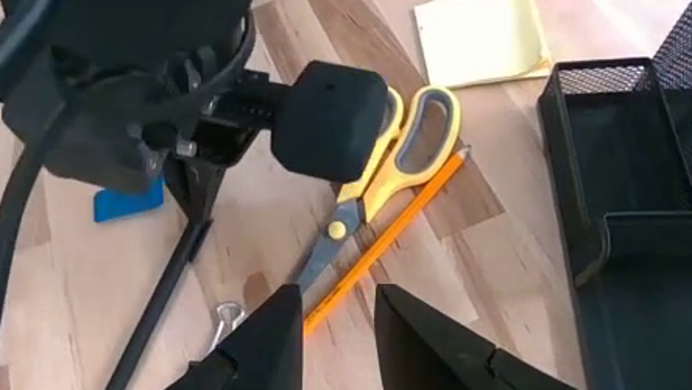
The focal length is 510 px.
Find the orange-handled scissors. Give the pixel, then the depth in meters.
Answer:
[390, 153], 0.314 meters

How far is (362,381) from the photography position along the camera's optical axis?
262 mm

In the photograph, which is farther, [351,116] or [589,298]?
[589,298]

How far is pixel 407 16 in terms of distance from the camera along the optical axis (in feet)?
1.232

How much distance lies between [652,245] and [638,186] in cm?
5.2

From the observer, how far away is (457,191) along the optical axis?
0.309 metres

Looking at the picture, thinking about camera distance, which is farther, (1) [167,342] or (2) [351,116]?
(1) [167,342]

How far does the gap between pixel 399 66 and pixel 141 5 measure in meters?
0.240

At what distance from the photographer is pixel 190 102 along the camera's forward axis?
170 mm

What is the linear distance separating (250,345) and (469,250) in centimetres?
23.4

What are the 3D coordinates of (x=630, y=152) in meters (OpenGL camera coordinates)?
(0.165, 0.025, -0.312)

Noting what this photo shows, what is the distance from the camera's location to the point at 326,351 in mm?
269

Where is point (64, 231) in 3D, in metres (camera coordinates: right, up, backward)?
(-0.183, -0.024, -0.311)

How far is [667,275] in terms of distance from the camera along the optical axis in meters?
0.278

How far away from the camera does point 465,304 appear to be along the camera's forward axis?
0.912 ft

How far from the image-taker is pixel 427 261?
0.952 ft

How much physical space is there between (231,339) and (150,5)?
0.104 metres
